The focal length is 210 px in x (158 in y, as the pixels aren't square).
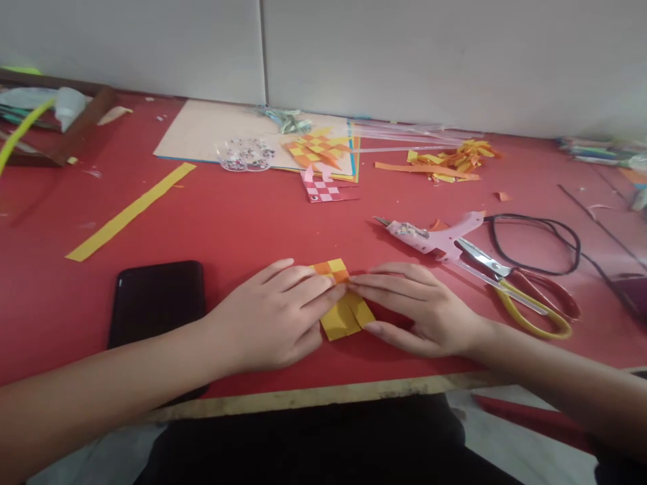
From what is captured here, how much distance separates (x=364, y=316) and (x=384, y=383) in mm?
82

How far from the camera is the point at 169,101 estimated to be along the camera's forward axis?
357 mm

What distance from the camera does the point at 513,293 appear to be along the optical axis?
0.917 ft

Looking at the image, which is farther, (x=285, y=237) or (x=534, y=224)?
(x=534, y=224)

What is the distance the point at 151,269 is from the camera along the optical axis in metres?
0.214

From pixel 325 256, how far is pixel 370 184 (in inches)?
7.25

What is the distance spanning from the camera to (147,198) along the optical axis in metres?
0.261

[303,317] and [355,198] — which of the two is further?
[355,198]

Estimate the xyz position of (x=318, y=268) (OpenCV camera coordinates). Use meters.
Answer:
(-0.007, 0.042, 0.256)

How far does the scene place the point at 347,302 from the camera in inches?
9.46

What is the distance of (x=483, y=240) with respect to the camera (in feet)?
1.108

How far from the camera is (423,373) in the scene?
0.731 ft

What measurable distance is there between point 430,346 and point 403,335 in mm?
26

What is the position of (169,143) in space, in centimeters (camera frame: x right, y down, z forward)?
(-23.2, -20.0, 30.7)

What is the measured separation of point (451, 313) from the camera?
0.645 feet

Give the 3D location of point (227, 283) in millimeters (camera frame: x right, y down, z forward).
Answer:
(-106, 61, 230)

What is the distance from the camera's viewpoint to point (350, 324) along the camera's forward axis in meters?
0.227

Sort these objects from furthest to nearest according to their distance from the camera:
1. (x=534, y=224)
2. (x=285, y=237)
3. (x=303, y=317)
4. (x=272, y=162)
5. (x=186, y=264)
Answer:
(x=534, y=224), (x=272, y=162), (x=285, y=237), (x=186, y=264), (x=303, y=317)

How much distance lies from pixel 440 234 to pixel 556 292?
191 mm

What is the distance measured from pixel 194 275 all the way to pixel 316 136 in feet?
1.172

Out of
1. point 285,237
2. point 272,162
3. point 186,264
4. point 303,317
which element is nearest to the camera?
point 303,317

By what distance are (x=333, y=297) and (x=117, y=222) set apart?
27.6 centimetres

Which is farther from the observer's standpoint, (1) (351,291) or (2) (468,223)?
(2) (468,223)
